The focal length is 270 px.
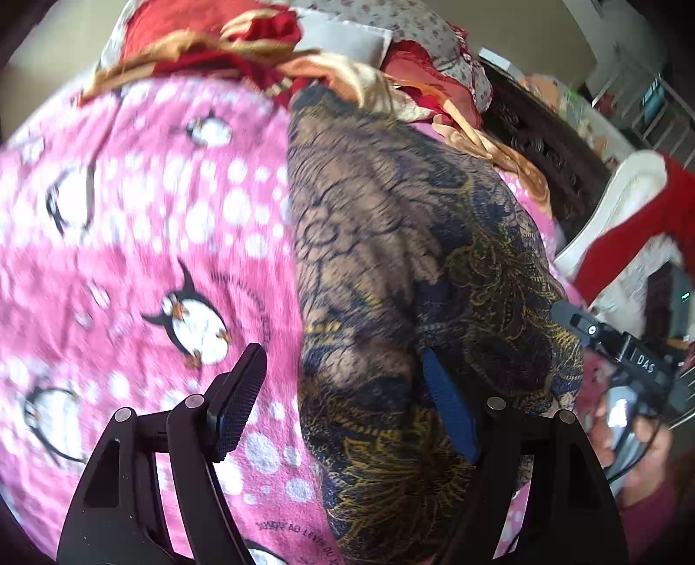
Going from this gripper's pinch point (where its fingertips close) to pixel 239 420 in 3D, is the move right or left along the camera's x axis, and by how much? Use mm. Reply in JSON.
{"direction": "left", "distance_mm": 34}

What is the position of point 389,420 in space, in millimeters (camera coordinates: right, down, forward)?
(17, 50, 89)

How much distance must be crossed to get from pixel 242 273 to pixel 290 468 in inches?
3.62

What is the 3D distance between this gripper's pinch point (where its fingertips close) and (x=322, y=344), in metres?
0.032

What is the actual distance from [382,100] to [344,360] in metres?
0.269

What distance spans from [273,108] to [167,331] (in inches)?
7.80

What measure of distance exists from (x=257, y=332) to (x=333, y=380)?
44 mm

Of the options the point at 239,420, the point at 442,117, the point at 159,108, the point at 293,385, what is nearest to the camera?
the point at 239,420

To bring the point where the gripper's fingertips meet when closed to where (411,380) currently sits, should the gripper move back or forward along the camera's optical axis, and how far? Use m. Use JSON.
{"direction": "back", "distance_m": 0.032}

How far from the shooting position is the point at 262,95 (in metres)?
0.189

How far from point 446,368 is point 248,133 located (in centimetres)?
18.4

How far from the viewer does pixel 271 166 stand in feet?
0.486

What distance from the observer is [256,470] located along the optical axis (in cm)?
8.7

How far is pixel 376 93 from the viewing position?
222 mm

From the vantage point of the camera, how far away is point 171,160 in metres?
0.123

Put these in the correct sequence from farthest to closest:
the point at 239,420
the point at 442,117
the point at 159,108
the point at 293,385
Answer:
the point at 442,117 → the point at 159,108 → the point at 293,385 → the point at 239,420

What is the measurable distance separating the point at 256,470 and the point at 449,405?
8.1cm

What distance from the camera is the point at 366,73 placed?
213 millimetres

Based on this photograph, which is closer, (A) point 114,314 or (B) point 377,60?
(A) point 114,314

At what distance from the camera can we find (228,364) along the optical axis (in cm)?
10.6

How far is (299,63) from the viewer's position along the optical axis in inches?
7.65

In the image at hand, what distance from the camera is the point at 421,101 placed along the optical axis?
12.90 inches

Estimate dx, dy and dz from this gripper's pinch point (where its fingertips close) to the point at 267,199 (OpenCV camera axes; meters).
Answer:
(-0.042, -0.082, 0.008)

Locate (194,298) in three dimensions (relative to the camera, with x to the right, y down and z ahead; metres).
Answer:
(-0.068, 0.006, 0.109)

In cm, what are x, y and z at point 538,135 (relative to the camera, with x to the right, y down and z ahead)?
(82.2, -62.9, 77.3)

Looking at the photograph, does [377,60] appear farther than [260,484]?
Yes

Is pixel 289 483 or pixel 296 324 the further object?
pixel 296 324
